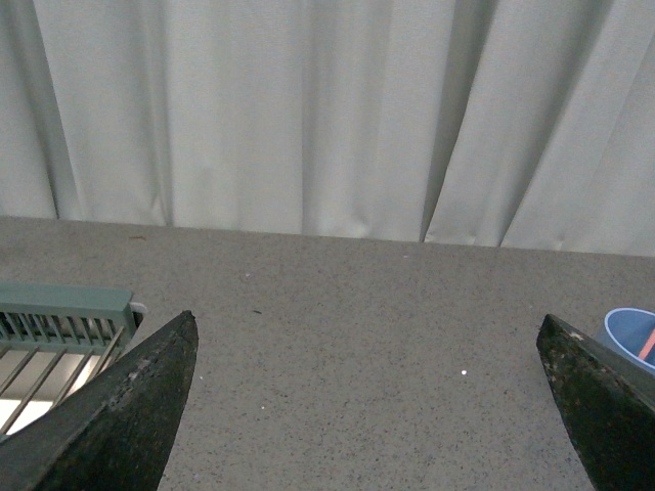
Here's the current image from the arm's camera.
my fingertips and the blue cup at (628, 326), less than 1000 millimetres apart?
yep
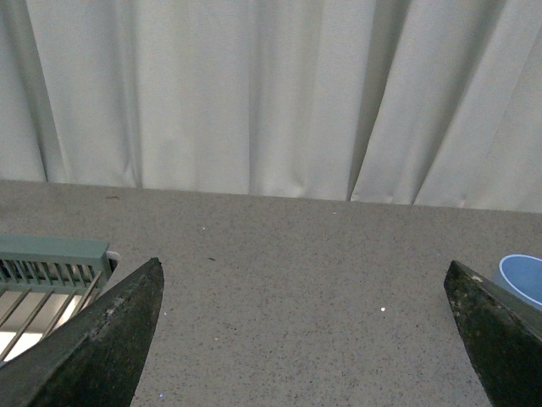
my fingertips and the blue cup at (518, 275), less than 1000 millimetres apart?
yep
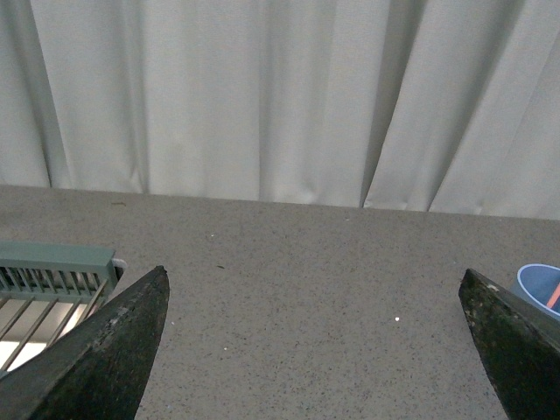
my fingertips and the blue cup at (537, 282), less than 200 millimetres apart?
nope
